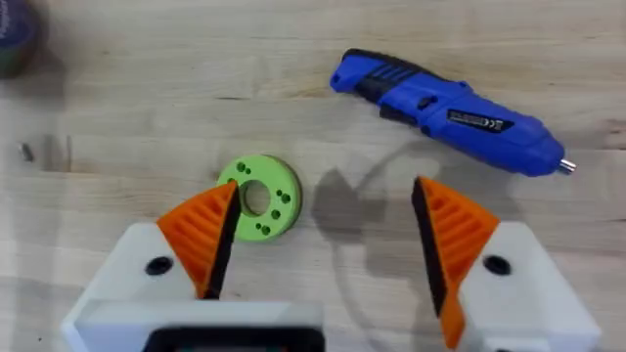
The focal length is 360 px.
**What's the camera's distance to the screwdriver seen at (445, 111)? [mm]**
292

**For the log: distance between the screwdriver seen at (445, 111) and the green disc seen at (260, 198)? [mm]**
202

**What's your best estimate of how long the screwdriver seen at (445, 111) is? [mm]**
222

